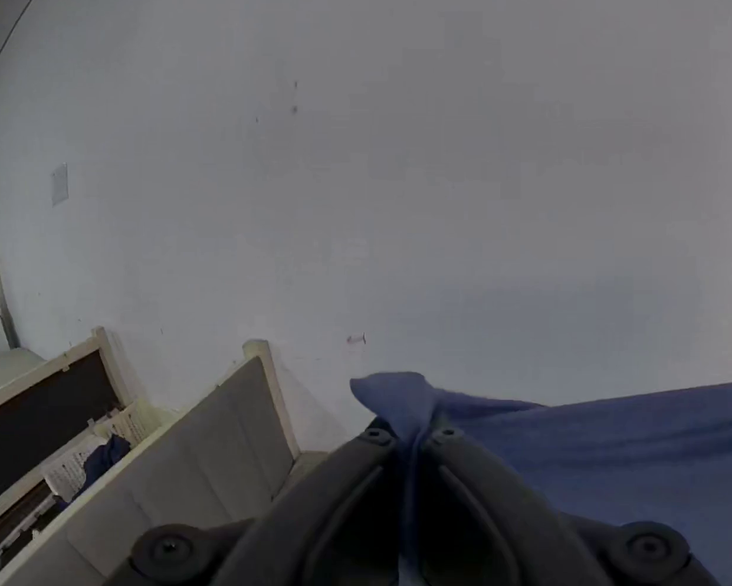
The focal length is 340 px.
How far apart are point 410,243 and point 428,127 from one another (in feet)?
0.782

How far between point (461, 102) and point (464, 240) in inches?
10.86

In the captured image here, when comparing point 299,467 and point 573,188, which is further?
point 299,467

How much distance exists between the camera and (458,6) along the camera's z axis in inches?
19.12

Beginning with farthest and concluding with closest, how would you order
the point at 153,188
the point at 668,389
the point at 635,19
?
the point at 153,188 > the point at 668,389 > the point at 635,19

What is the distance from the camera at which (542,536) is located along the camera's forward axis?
4.7 cm

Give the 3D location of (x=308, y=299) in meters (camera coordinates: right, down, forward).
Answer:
(-0.136, 0.016, 0.793)

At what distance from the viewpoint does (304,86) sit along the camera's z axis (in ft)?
2.090

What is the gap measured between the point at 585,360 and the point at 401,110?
0.671 meters

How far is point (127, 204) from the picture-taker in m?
0.914

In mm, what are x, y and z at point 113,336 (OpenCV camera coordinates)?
(-1056, 190, 1151)

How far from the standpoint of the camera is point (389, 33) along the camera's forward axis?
0.547m

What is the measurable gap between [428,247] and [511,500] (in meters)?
0.632

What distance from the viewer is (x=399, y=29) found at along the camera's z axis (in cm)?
53.9

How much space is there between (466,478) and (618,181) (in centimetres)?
68.6

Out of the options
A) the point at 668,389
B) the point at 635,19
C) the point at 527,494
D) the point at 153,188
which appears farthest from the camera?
the point at 153,188

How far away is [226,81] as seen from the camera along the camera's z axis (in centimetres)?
68.6

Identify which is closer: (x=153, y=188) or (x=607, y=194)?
(x=607, y=194)

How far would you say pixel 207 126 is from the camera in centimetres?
73.9

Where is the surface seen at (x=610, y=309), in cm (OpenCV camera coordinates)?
(51.6, 4.1, 58.5)

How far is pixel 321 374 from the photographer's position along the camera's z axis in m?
0.853

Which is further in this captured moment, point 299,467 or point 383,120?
point 299,467

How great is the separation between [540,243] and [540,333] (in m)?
0.197
